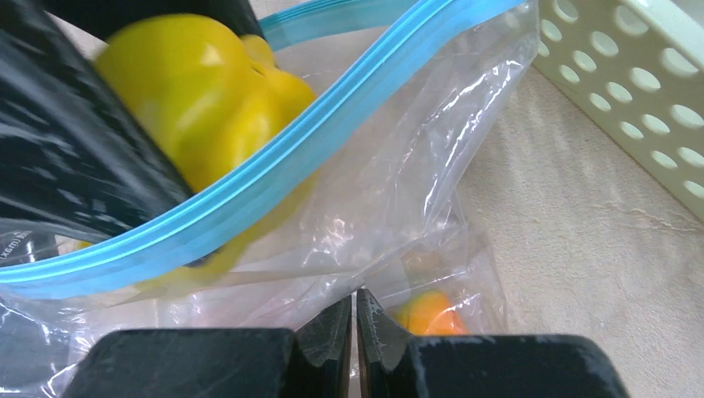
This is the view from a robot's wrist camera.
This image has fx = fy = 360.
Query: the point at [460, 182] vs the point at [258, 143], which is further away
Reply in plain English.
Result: The more distant is the point at [460, 182].
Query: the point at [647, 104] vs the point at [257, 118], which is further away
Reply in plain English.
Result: The more distant is the point at [647, 104].
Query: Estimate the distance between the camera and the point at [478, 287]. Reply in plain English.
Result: It's 164 millimetres away.
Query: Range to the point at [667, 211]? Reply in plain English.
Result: 146 millimetres or so.
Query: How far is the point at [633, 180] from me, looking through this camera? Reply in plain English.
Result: I'd estimate 148 millimetres.
